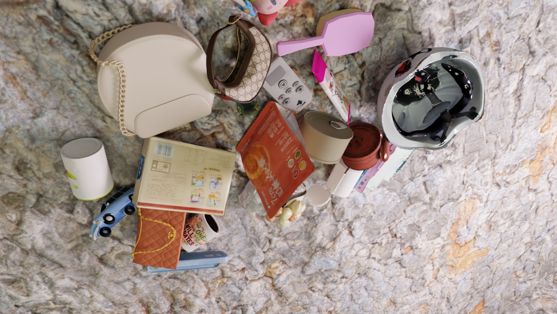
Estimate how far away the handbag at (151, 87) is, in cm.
76.7
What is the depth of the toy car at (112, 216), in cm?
88.7
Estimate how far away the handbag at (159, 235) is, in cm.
96.2
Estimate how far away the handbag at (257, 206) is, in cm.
104.6
